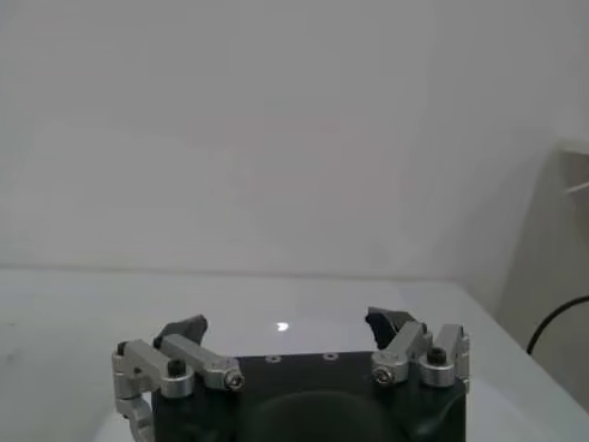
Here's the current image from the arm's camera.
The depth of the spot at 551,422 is 33 cm.
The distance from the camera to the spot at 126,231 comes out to 57 cm.
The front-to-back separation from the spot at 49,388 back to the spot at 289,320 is 14 cm.
